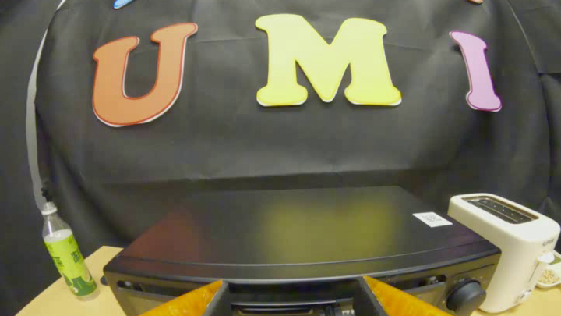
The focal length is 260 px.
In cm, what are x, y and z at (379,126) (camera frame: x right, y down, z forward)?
(22.5, -9.0, 55.8)

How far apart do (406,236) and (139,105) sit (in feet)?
2.05

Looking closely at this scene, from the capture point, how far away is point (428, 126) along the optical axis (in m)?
0.56

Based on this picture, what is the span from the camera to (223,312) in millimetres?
112

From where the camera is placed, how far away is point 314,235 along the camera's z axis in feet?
0.66

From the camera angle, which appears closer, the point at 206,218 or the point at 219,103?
the point at 206,218

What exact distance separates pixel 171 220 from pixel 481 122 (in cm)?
79.2

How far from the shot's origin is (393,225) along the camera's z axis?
0.21 metres

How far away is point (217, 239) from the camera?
20.2 centimetres

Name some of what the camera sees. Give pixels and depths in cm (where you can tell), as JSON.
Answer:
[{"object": "white pop-up toaster", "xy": [508, 245], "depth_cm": 20.8}, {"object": "black toaster oven", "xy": [301, 245], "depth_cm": 18.5}, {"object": "control knob", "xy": [465, 296], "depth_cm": 13.3}, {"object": "green-labelled bottle", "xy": [66, 257]}]

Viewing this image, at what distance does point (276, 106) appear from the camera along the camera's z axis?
561mm

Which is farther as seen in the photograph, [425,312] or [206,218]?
[206,218]

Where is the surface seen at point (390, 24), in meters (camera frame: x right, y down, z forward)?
(0.307, -0.462, 0.600)

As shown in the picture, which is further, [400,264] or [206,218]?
[206,218]

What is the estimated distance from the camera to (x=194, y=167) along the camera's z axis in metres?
0.54

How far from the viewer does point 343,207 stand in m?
0.27

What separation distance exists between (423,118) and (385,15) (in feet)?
1.27

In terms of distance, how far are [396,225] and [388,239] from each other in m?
0.03
